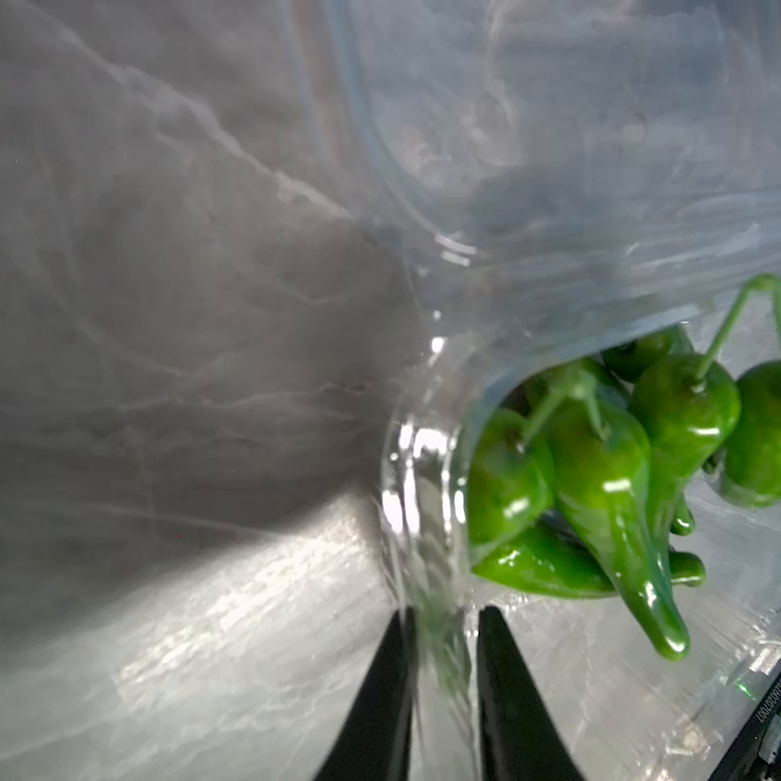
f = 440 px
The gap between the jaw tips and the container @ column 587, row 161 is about 13cm.
